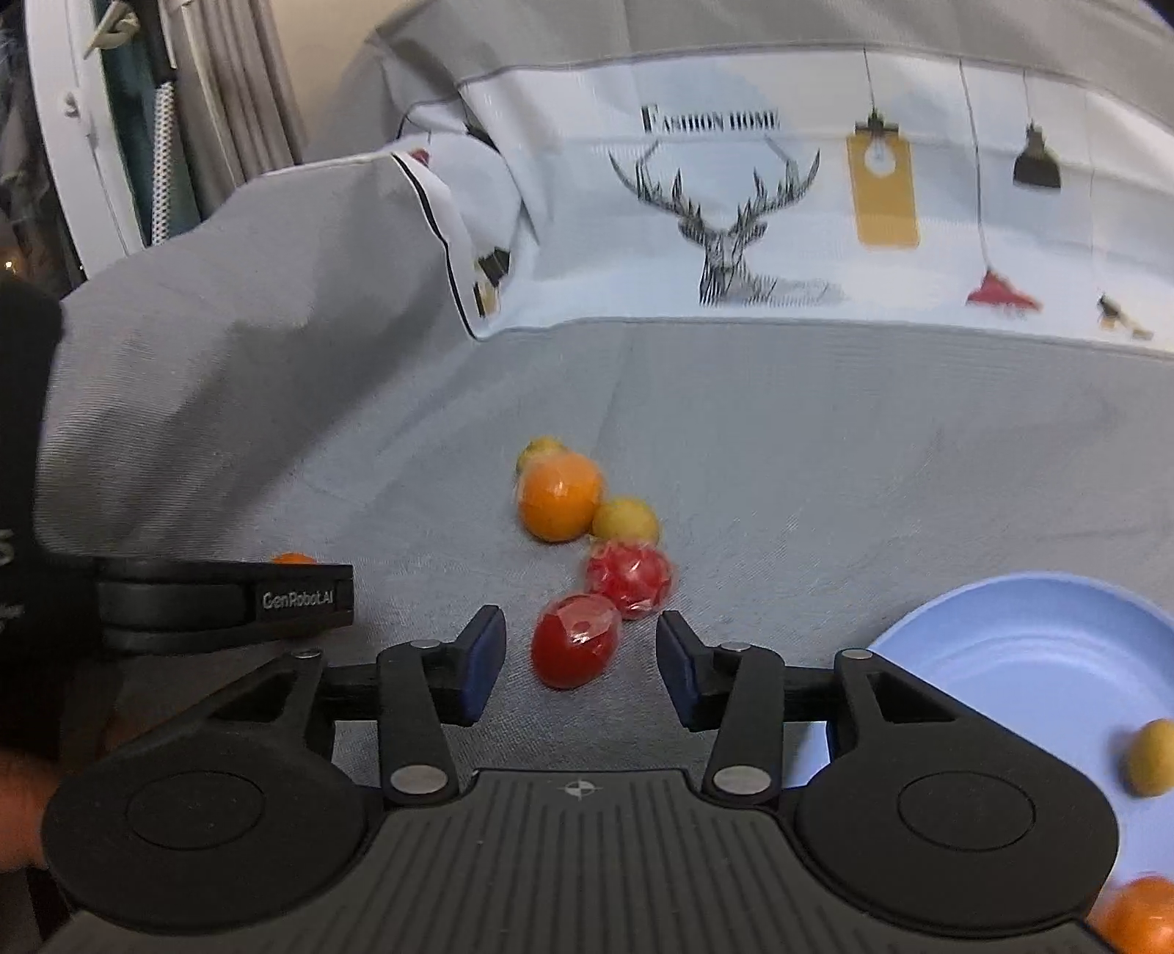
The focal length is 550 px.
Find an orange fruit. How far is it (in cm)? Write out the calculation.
Location: (560, 488)
Edge pixels: (560, 452), (560, 541)
Size in pixels = 541 − 452 = 89 px
True size ≈ 4.1 cm
Distance from the camera = focal length × true size ÷ size in pixels = 550 × 4.1 ÷ 89 = 25.3 cm
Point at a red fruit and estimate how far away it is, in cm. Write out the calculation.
Location: (577, 634)
Edge pixels: (567, 689), (583, 593)
Size in pixels = √((583 − 567)² + (689 − 593)²) = 97 px
True size ≈ 3.4 cm
Distance from the camera = focal length × true size ÷ size in pixels = 550 × 3.4 ÷ 97 = 19.3 cm
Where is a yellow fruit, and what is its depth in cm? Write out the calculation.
Location: (621, 518)
Edge pixels: (594, 516), (658, 522)
Size in pixels = √((658 − 594)² + (522 − 516)²) = 64 px
True size ≈ 2.7 cm
Distance from the camera = focal length × true size ÷ size in pixels = 550 × 2.7 ÷ 64 = 23.2 cm
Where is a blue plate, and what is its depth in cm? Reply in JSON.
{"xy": [1012, 664], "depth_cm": 14.6}
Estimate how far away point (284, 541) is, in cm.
26.6
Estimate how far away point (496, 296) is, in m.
0.467
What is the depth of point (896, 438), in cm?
26.1
